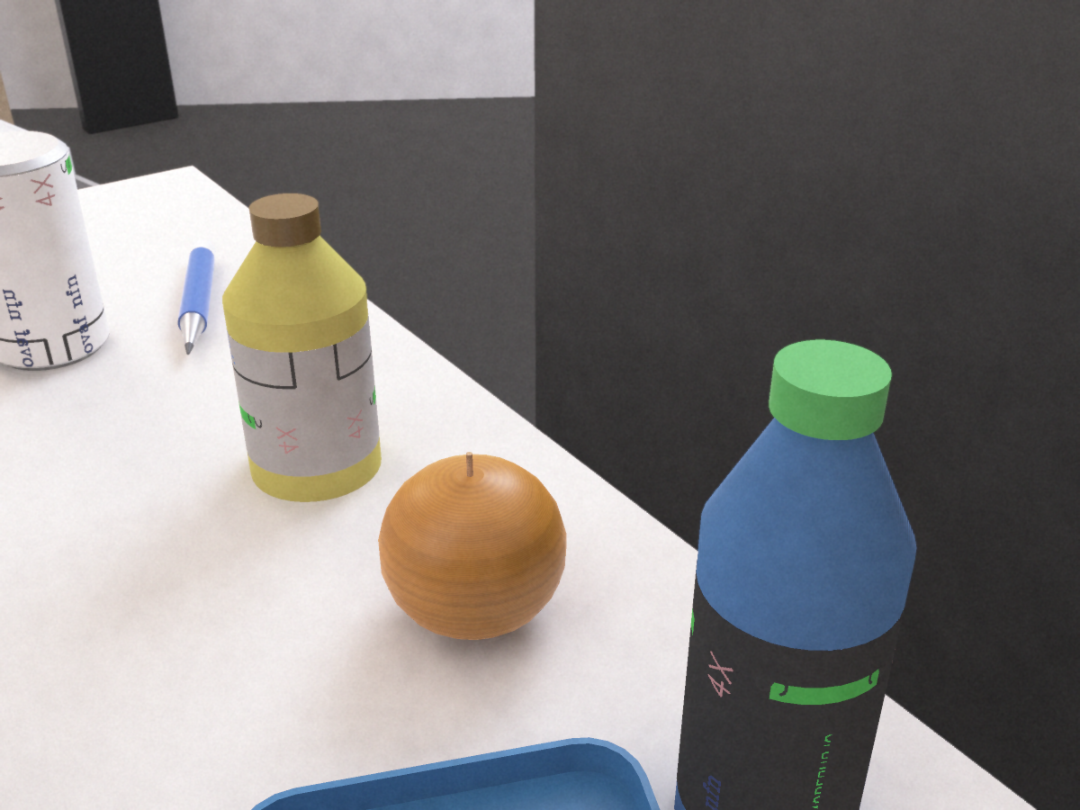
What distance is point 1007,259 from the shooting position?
2.432ft

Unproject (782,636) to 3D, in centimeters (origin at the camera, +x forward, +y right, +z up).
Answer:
(30.6, 6.6, -6.3)

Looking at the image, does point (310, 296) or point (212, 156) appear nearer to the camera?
point (310, 296)

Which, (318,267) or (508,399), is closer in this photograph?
(318,267)

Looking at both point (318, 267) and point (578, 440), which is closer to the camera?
point (318, 267)

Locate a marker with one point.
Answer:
(196, 292)

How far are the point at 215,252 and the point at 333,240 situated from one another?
5.190ft

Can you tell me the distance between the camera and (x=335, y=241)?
91.19 inches

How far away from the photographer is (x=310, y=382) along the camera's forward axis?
50.6 centimetres

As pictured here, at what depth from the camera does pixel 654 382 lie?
3.634 ft

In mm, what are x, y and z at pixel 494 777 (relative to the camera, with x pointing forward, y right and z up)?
(391, -16, -129)

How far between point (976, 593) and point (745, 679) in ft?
1.97

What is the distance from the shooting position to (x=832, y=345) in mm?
304

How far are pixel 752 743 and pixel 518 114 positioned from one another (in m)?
2.85

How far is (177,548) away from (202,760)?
0.13 metres

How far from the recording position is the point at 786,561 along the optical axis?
0.30 meters

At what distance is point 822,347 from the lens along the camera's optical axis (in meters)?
0.30

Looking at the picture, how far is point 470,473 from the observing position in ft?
1.43
